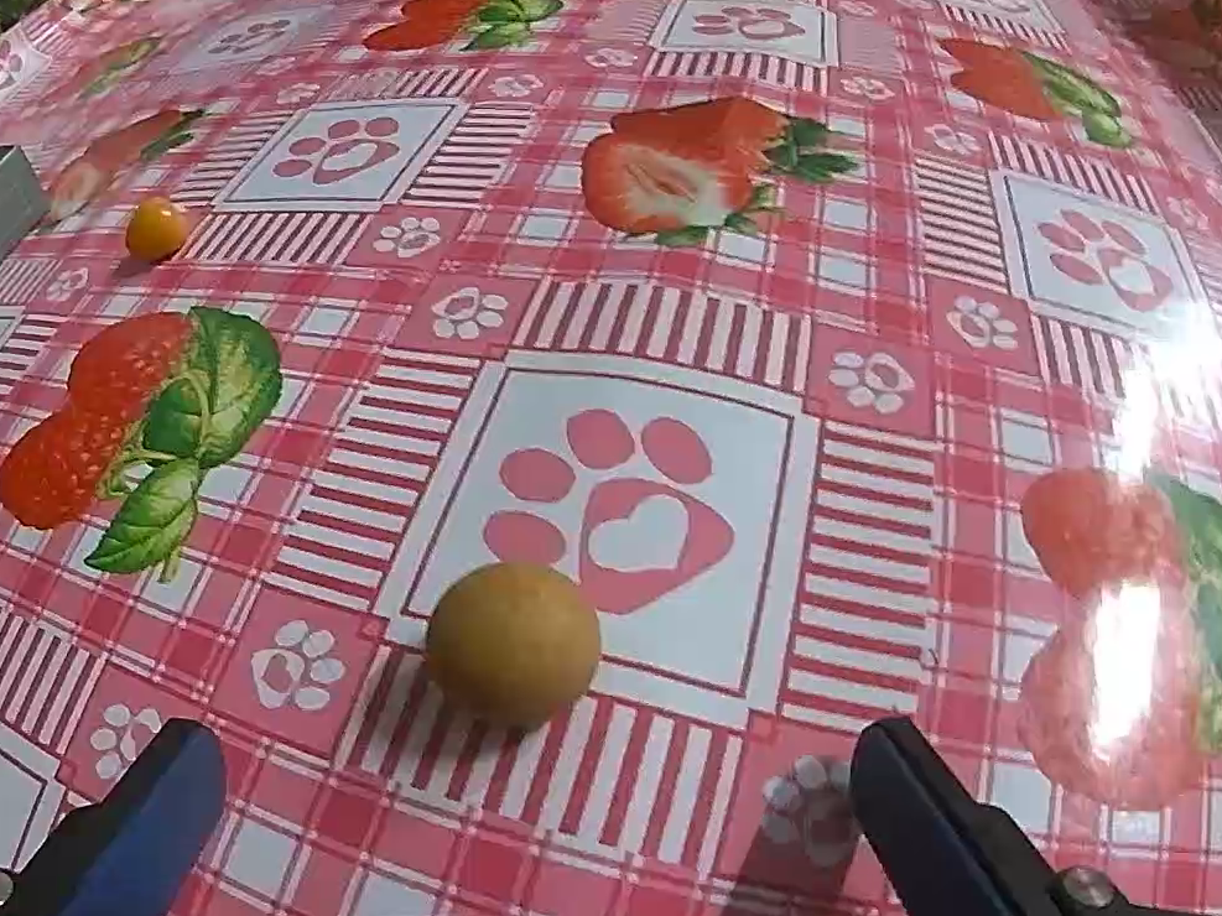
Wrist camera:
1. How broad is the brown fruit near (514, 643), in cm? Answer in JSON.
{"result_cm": 2.6}
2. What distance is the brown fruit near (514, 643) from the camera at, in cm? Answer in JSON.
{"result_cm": 11.0}
